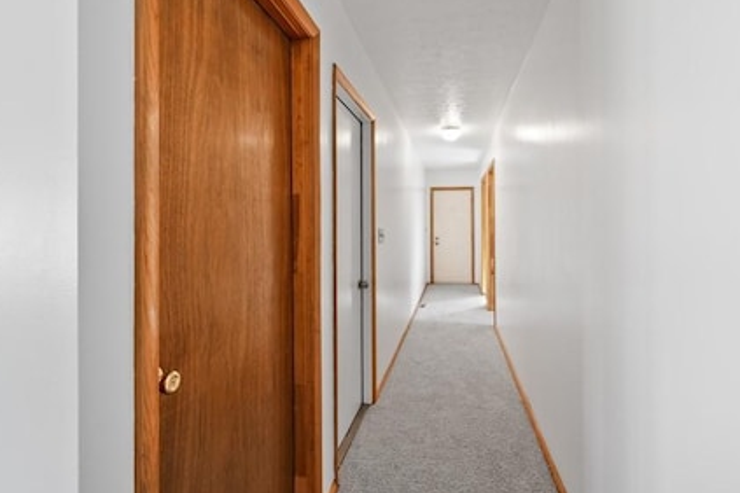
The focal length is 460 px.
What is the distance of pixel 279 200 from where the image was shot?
1.79 meters

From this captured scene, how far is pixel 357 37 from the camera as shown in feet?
9.23

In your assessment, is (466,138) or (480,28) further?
(466,138)

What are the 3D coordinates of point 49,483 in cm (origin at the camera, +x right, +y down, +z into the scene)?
(-55, 41, 91)

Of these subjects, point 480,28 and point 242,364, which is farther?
point 480,28

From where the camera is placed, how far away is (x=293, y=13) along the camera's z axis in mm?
1676

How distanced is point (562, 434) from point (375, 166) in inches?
82.8

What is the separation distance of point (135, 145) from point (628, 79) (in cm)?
126

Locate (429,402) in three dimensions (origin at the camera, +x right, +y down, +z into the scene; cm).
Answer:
(45, 111, 335)

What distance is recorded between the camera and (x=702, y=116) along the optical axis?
88cm

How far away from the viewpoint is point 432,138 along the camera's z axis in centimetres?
591

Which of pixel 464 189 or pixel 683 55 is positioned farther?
pixel 464 189

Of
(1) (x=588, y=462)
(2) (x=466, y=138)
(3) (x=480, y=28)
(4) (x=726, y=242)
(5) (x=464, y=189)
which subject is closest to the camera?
(4) (x=726, y=242)

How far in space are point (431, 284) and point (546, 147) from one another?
6981mm

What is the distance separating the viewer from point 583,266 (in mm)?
1730

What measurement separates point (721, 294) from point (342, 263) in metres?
1.85

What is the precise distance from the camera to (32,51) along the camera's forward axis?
0.87 metres

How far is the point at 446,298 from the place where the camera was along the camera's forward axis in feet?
25.3

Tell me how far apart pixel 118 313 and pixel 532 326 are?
8.43ft

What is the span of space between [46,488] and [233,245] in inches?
27.0

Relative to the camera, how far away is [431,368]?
4.15 m

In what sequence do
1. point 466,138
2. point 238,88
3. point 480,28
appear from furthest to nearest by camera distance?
point 466,138
point 480,28
point 238,88

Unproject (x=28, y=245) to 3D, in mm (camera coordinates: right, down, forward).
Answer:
(-589, -5, 887)
